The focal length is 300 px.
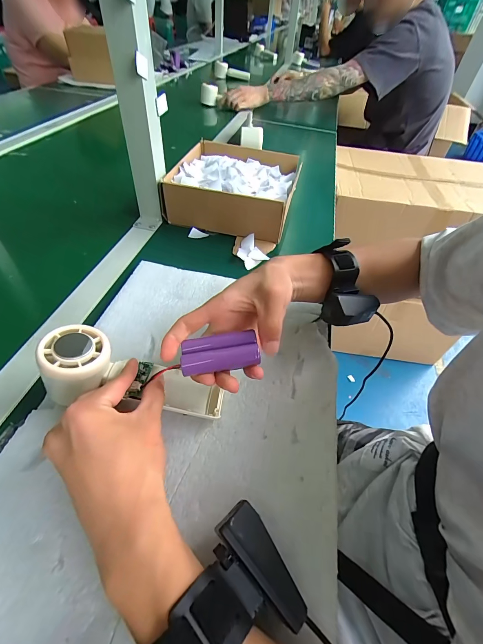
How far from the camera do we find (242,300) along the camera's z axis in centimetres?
26.2

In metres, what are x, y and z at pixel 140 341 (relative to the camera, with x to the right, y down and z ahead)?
(-0.115, 0.022, 0.339)

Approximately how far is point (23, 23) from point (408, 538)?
188.6 centimetres

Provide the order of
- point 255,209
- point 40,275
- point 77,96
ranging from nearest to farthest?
point 255,209 → point 40,275 → point 77,96

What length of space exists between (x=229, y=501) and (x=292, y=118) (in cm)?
126.8

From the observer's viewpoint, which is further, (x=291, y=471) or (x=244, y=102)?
(x=244, y=102)

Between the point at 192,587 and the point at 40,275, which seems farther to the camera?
the point at 40,275

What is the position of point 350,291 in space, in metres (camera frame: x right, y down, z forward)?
(0.121, -0.034, 0.332)

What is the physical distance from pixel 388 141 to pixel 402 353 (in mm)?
840

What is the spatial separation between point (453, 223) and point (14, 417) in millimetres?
1096

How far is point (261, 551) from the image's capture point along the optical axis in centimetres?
19.4

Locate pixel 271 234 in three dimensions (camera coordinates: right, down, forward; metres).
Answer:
(0.049, -0.144, 0.492)

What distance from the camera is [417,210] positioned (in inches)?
33.32

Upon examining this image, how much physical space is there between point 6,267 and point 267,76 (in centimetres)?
212.2

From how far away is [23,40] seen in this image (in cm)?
120.4

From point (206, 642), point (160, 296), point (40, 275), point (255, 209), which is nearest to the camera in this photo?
point (206, 642)

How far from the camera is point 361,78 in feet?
3.40

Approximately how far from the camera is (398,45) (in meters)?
0.96

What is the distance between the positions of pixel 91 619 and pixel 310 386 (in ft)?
0.80

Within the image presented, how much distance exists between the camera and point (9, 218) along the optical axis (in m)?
0.71

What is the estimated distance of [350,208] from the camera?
87.1 centimetres

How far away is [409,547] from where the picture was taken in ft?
0.98

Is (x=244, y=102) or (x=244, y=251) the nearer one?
(x=244, y=251)
